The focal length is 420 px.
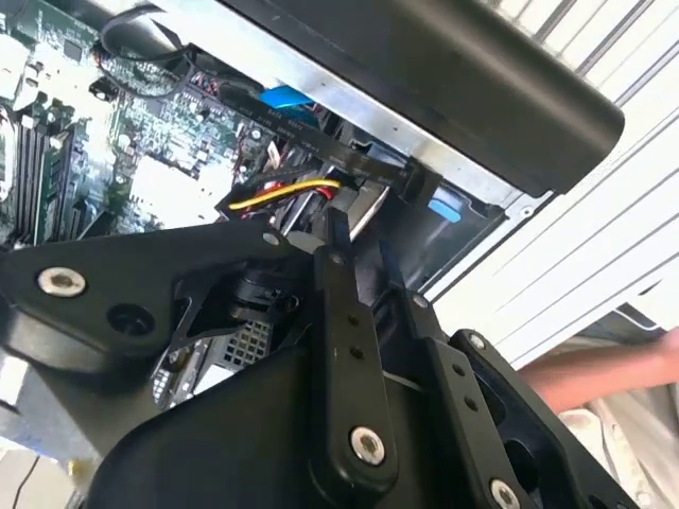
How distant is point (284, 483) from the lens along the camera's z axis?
0.061 m

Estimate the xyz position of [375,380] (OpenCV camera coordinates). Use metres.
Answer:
(0.007, 0.023, 0.077)

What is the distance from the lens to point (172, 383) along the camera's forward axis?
1.364 feet

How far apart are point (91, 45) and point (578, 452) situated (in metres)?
0.342

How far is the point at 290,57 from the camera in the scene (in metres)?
0.132

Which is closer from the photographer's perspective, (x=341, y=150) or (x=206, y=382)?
(x=341, y=150)

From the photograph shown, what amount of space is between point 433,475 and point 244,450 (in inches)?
1.29

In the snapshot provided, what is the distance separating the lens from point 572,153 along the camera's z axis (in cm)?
14.5

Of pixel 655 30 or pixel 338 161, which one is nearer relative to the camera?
pixel 338 161

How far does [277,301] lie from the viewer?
4.28 inches

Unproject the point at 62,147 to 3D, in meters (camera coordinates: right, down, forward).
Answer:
(-0.213, -0.082, 0.320)

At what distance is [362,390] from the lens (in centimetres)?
7.3

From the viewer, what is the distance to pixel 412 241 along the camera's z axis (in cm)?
22.9

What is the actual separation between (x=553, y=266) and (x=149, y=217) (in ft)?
1.248

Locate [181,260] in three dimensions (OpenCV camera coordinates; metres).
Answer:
(-0.032, 0.001, 0.086)

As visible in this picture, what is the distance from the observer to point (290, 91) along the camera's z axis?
6.02 inches

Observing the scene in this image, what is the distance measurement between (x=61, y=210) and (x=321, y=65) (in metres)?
0.337

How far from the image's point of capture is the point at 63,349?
0.063 meters

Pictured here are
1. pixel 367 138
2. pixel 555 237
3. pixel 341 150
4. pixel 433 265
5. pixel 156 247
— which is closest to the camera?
pixel 156 247

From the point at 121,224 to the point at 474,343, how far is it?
0.360 meters

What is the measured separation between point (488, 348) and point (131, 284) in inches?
3.45

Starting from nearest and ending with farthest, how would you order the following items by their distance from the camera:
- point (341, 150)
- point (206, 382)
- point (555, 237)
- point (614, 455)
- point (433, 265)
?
point (341, 150) < point (433, 265) < point (206, 382) < point (555, 237) < point (614, 455)
